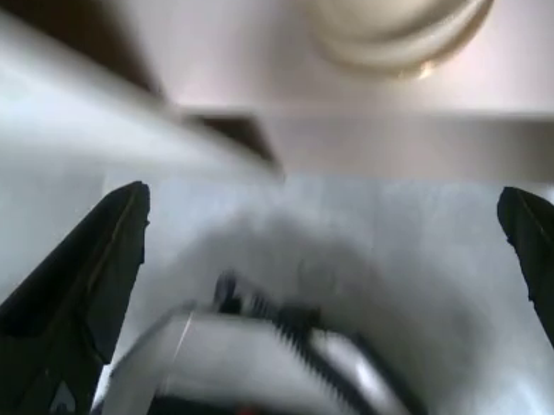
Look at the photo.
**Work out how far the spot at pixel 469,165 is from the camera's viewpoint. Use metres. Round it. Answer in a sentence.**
Relative to the camera, the spot at pixel 469,165 sits at a depth of 0.59 m.

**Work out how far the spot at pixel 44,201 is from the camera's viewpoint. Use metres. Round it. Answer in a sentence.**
Relative to the camera, the spot at pixel 44,201 sits at a depth of 0.85 m.

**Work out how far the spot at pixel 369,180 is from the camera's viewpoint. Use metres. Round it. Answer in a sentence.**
Relative to the camera, the spot at pixel 369,180 sits at a depth of 0.76 m.

